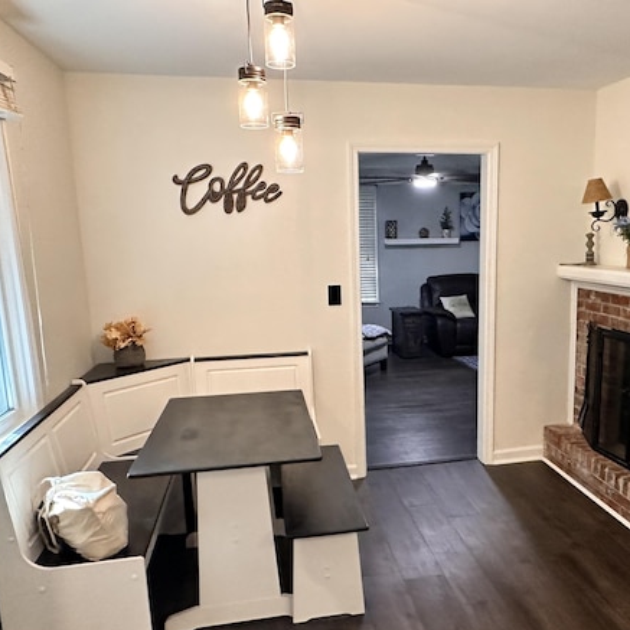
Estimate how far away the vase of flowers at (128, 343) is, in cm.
331.1
